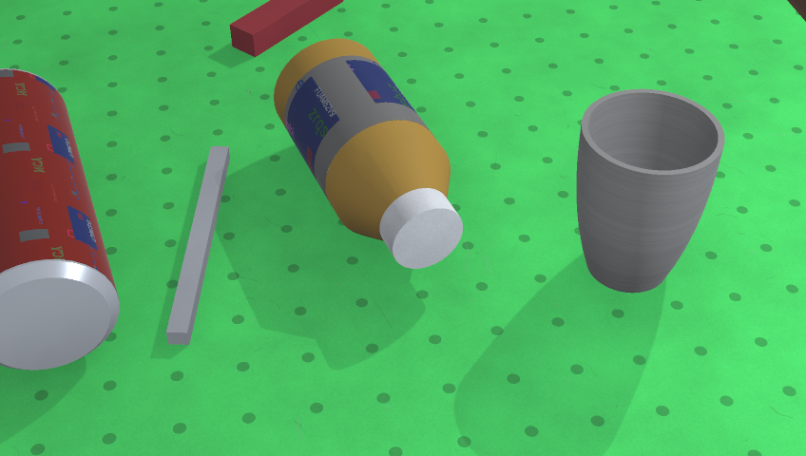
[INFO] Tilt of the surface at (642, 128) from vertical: 3°
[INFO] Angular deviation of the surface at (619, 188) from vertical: 2°
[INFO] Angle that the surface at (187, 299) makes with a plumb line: 90°
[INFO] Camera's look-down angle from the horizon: 42°
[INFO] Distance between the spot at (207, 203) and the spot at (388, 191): 9 cm
